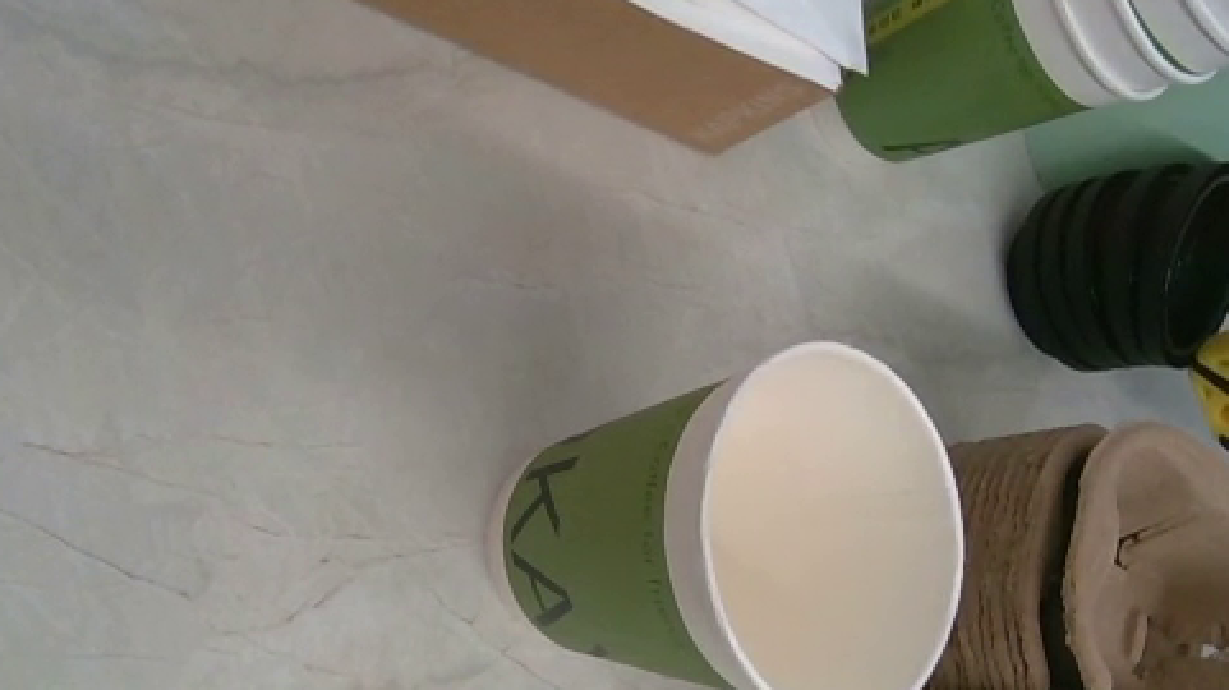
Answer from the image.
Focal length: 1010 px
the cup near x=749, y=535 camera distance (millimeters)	294
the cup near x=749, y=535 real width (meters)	0.08
